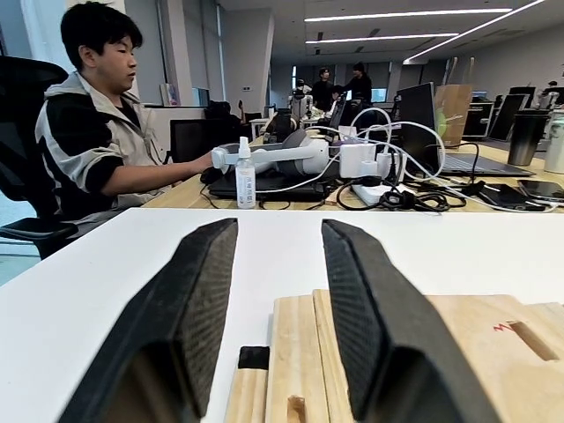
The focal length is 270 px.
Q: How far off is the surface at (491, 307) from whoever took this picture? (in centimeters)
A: 21.9
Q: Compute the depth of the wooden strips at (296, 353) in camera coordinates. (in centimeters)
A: 18.8
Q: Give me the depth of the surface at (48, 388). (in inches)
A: 7.5
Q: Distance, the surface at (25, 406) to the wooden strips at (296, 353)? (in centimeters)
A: 18.8
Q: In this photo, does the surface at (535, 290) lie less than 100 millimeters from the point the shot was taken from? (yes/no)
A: No
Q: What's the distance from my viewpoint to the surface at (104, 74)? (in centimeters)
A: 84.5
